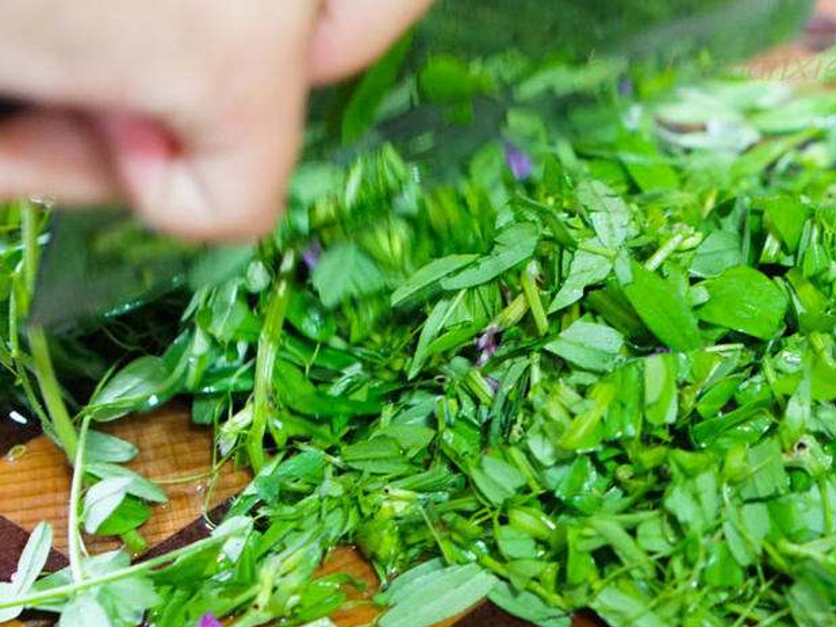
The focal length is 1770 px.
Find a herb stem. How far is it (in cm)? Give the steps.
Position in the image: (269, 358)
Edges: (253, 469), (286, 249)
Size in pixels = √((286 − 253)² + (469 − 249)²) = 222 px
Real size ≈ 3.7 cm
Distance from the camera = focal length × real size / size in pixels = 1770 × 3.7 / 222 = 29.5 cm
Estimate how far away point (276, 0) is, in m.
0.211
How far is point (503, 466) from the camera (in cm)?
28.2
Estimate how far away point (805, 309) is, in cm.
30.0
